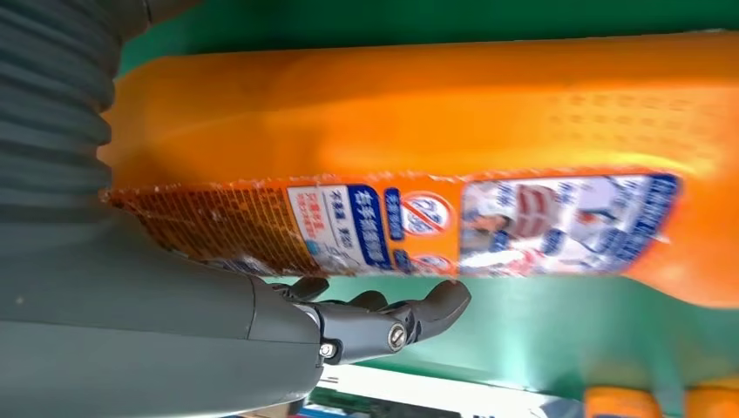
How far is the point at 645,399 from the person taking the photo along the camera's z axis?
48.0 centimetres

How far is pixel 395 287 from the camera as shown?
1.096 ft
